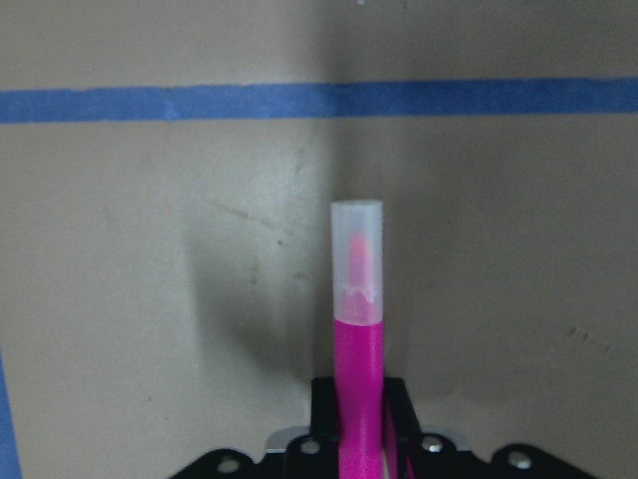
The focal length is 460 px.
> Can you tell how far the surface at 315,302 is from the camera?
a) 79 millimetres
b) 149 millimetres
b) 149 millimetres
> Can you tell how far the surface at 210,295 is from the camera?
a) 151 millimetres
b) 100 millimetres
a) 151 millimetres
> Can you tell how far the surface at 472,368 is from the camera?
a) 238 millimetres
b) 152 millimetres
b) 152 millimetres
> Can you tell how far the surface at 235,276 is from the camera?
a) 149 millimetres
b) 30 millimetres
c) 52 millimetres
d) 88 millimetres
a) 149 millimetres
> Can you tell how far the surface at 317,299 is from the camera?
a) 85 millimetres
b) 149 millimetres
b) 149 millimetres
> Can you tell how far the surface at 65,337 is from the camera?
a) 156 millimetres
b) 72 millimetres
a) 156 millimetres
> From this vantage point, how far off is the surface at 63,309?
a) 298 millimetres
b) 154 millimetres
b) 154 millimetres
